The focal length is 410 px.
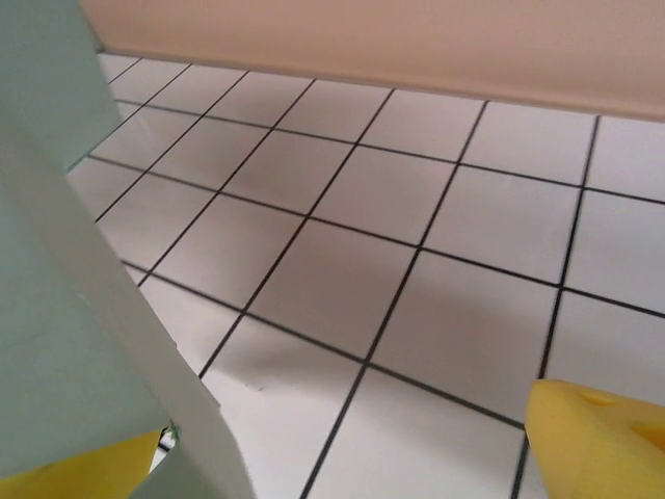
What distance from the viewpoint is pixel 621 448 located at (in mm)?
62

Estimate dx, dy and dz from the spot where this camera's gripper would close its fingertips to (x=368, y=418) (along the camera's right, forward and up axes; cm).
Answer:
(2.0, 15.2, -6.4)

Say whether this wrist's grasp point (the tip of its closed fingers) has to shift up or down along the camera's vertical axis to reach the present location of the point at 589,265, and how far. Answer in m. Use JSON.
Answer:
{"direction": "up", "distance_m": 0.026}

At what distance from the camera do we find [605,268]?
278mm

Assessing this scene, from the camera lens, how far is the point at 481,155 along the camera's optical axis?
0.36 metres

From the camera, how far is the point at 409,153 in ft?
1.25

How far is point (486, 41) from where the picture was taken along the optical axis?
15.74 inches

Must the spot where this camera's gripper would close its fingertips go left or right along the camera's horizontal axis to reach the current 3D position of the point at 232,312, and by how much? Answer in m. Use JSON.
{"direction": "left", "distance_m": 0.077}

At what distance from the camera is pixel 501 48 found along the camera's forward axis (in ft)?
1.31

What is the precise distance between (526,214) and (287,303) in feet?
0.64

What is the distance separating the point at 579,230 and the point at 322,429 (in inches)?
9.10

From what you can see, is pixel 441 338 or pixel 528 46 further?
pixel 528 46

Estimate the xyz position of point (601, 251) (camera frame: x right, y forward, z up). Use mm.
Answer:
(190, 287, 2)

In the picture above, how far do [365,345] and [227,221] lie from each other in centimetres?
17.3

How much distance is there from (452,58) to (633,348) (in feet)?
1.06

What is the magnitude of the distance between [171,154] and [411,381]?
0.35 meters

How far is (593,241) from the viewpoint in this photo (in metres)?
0.29

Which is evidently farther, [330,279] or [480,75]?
[480,75]

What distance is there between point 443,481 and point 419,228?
179 millimetres

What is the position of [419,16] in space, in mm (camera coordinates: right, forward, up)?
(88, 412, 241)

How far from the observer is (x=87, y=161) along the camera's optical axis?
462 mm

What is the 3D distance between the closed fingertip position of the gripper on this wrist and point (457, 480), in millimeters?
165

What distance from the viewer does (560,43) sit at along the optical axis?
37.1 cm

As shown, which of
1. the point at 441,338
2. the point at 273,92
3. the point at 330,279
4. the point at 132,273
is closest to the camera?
the point at 441,338

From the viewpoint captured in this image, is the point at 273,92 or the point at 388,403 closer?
the point at 388,403

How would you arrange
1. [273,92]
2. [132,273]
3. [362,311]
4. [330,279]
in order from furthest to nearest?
1. [273,92]
2. [132,273]
3. [330,279]
4. [362,311]

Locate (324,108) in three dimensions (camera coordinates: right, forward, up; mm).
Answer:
(-8, 448, 159)
